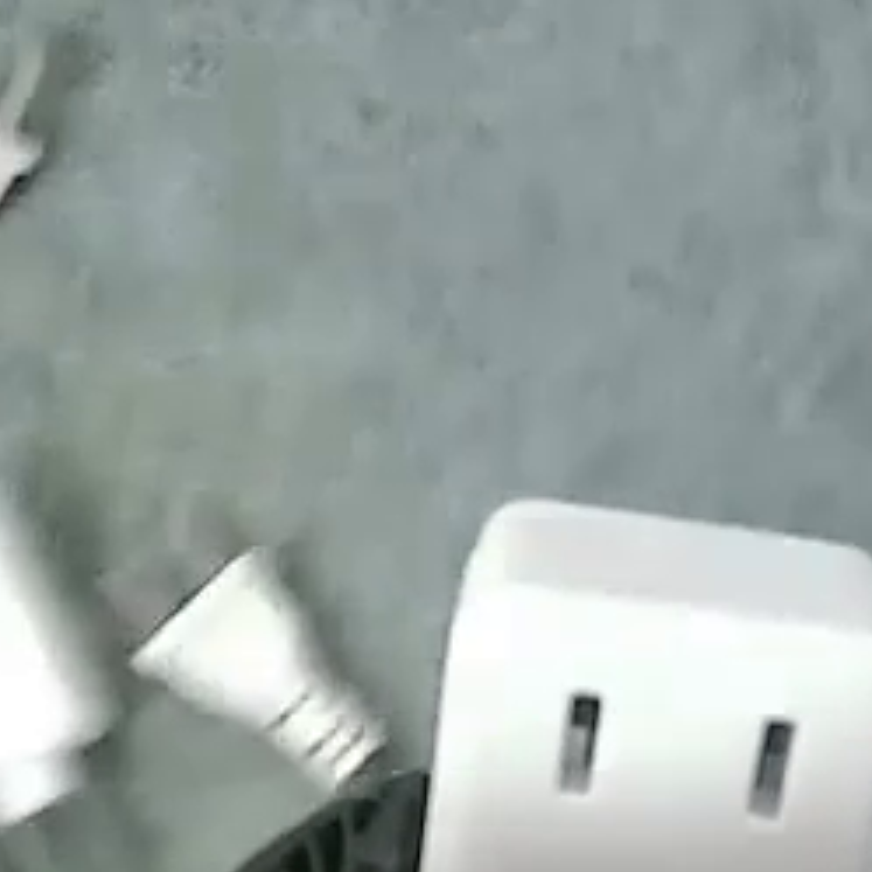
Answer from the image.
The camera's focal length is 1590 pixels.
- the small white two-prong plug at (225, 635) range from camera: 26 cm
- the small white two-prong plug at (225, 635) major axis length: 5 cm
